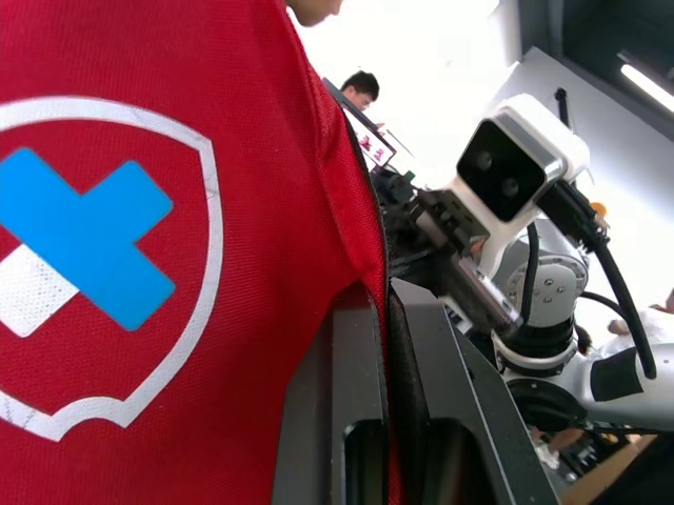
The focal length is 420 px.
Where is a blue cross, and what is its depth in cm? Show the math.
Pixel: (85, 234)
Endpoints: (18, 151), (172, 282)
Apparent size = √((172 − 18)² + (282 − 151)²) = 202 px
Physical size ≈ 4.7 cm
Distance from the camera = focal length × physical size ÷ apparent size = 420 × 4.7 ÷ 202 = 9.8 cm
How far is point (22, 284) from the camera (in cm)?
9.3
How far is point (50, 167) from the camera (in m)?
0.097
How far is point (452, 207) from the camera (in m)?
0.203
